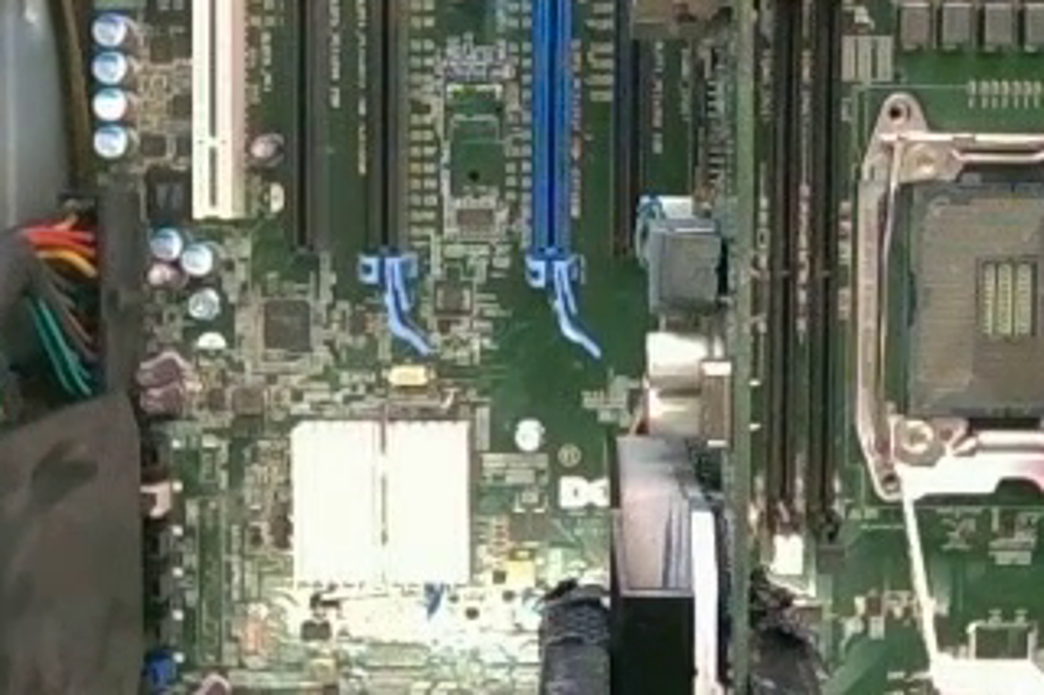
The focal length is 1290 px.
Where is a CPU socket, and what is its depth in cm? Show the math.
Pixel: (996, 239)
Opposite edges: (1008, 135), (1008, 481)
Span in the image = 481 - 135 = 346 px
Physical span ≈ 8.7 cm
Distance from the camera = focal length · physical span / span in the image = 1290 · 8.7 / 346 = 32.4 cm
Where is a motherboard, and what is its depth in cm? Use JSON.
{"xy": [402, 125], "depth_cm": 32.3}
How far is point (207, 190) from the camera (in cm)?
31.1
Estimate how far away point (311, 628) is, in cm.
32.8
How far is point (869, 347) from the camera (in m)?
0.325
